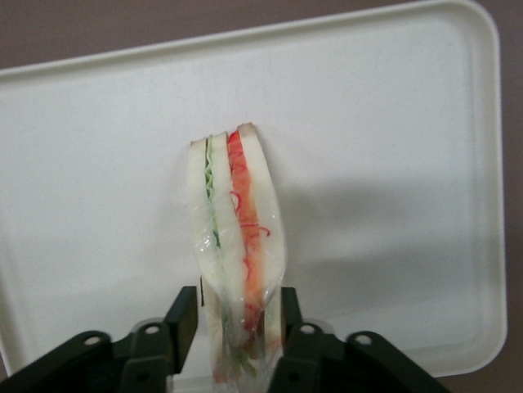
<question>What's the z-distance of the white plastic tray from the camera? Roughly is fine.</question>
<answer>221 mm</answer>
